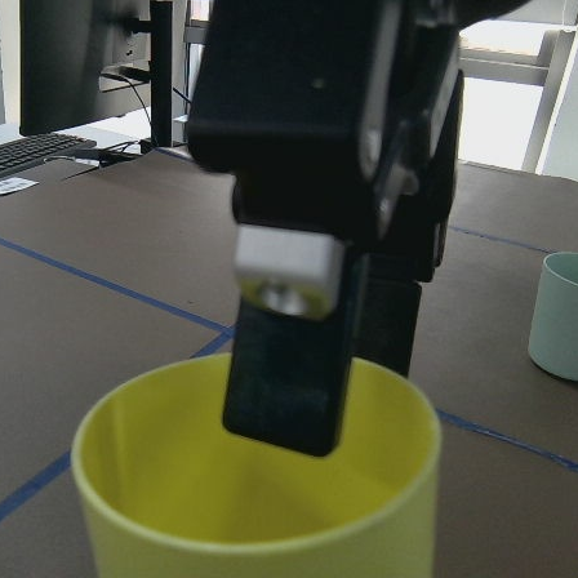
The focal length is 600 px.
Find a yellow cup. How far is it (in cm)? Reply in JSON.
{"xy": [187, 499], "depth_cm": 14.9}
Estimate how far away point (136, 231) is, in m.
0.68
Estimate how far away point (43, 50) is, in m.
0.86
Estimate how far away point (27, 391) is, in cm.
41.3
